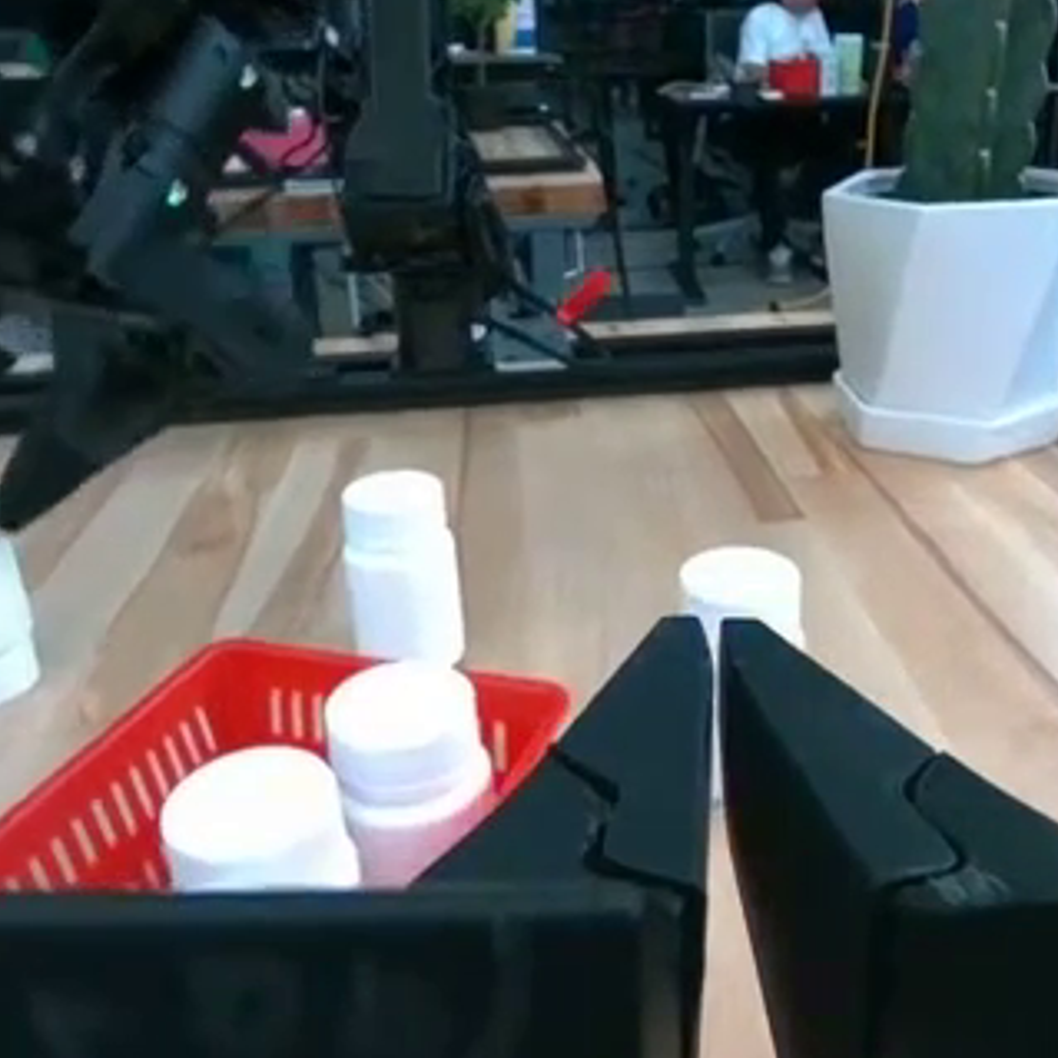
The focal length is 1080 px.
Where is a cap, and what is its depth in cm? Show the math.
Position in the image: (406, 724)
Endpoints: (331, 742), (478, 721)
Size in the image = √((478 − 331)² + (742 − 721)²) = 148 px
Physical size ≈ 3.4 cm
Depth = focal length × physical size / size in the image = 1080 × 3.4 / 148 = 24.8 cm
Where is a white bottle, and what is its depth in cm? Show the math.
Position in the image: (396, 535)
Endpoints: (347, 574), (456, 565)
Size in the image = √((456 − 347)² + (574 − 565)²) = 109 px
Physical size ≈ 3.9 cm
Depth = focal length × physical size / size in the image = 1080 × 3.9 / 109 = 38.6 cm
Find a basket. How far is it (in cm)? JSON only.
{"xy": [74, 844], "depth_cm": 26.3}
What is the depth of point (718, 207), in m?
4.073
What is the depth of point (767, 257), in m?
4.045
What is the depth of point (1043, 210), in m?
0.524
